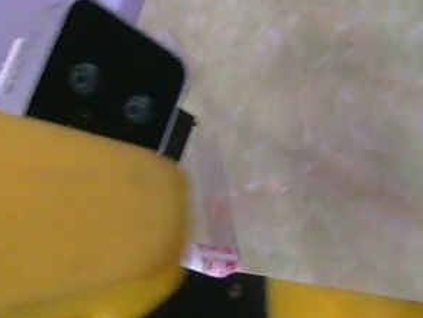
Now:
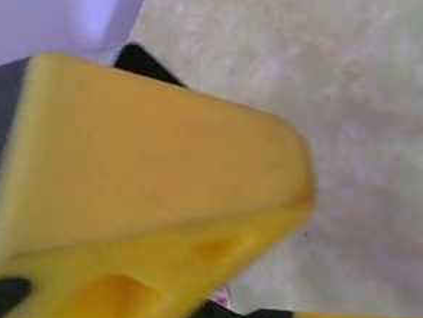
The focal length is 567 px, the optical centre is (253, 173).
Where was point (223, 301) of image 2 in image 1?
[231, 264]
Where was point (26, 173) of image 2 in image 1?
moved
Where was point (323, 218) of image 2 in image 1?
[322, 182]
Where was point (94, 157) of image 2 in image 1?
moved
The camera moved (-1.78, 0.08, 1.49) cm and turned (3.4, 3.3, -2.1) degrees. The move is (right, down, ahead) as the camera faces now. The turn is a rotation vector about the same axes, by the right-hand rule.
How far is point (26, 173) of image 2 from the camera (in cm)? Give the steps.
Same point in image 1: it moved, so can't triangulate
Estimated depth ≈ 6.3 cm
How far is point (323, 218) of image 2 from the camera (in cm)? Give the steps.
Same point in image 1: (322, 182)
Lens distortion: small
With the camera's turn undone = (322, 182) rotated by (-3.4, -3.3, 2.1) degrees = (288, 218)
Parallax in x = 288 − 323 = -35 px
Pixels from centre = 288 − 253 = 35 px
Depth = (focal length × move right − pixels from centre × move ahead) ÷ parallax = (567 × (-1.78) − 35 × 1.49) ÷ (-35) = (-1009.26 − 52.15) ÷ (-35) = -1061.41 ÷ (-35) = 30.3 cm
